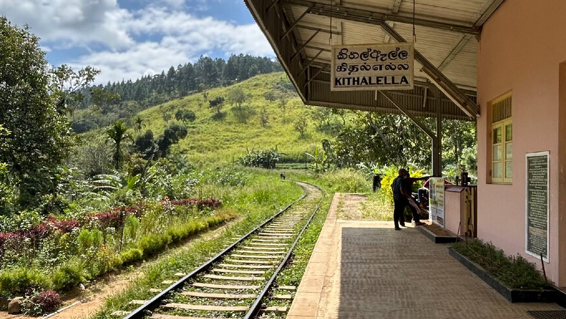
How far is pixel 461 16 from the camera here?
27.3 ft

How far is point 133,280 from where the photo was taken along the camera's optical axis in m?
8.05

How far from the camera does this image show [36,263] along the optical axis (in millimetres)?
8821

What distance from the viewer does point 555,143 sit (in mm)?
5314

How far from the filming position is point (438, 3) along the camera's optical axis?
767 centimetres

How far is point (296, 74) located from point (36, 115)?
1410 centimetres

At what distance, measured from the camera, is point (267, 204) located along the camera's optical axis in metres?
21.3

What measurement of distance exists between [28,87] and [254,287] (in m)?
18.0

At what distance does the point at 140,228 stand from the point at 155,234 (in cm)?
71

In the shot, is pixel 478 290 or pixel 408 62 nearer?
pixel 478 290

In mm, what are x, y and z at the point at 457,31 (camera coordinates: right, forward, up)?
(3467, 8728, 2521)

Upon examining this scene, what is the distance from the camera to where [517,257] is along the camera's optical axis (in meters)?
6.44

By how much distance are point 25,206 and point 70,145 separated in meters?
4.11

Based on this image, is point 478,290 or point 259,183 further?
point 259,183

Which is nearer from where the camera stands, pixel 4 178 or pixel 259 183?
pixel 4 178

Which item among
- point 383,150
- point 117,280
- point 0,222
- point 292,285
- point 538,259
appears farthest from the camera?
point 383,150

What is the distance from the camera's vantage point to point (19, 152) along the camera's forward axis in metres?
19.7

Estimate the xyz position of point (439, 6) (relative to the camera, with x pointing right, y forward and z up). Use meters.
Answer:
(2.78, 7.82, 2.70)

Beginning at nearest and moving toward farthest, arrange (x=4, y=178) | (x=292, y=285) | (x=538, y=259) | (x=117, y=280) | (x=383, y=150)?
(x=538, y=259), (x=292, y=285), (x=117, y=280), (x=4, y=178), (x=383, y=150)

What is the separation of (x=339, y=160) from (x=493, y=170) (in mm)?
35078

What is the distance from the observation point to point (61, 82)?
77.0ft

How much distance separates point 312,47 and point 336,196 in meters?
12.4

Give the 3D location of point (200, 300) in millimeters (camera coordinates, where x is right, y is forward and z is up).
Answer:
(-1207, 6322, -2079)
